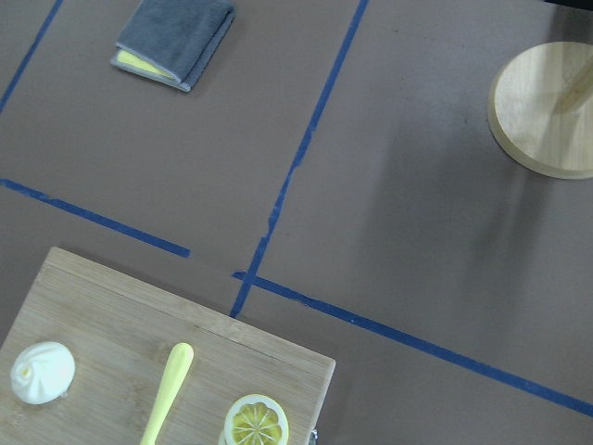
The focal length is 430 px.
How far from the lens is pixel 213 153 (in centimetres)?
48.9

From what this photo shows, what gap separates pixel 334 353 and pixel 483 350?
0.137 m

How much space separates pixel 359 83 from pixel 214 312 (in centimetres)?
29.6

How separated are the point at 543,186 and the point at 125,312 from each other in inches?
17.31

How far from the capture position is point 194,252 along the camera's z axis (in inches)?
18.14

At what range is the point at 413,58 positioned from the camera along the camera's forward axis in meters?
0.484

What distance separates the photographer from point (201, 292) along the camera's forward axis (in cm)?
44.8

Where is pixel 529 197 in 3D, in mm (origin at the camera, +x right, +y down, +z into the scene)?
(230, -23, 425)

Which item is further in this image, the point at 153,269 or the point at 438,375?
the point at 153,269

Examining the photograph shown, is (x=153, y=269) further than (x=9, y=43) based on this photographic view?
No

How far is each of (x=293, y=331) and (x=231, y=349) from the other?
0.062 meters

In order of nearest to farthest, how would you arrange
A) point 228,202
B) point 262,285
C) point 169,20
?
point 262,285 < point 228,202 < point 169,20

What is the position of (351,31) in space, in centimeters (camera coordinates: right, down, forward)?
(6.4, -22.3, 50.5)

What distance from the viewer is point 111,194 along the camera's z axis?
49.5cm

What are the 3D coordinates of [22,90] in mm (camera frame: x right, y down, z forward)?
(-356, -169, 553)

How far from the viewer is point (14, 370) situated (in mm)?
404

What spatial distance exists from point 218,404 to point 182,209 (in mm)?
206

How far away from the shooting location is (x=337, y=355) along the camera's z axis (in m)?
0.411

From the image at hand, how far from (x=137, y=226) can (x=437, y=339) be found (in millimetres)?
337

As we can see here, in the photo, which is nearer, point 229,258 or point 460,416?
point 460,416

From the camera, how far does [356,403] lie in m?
0.398

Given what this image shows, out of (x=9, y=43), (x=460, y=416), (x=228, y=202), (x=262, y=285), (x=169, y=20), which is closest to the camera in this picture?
(x=460, y=416)

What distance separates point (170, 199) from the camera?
482mm
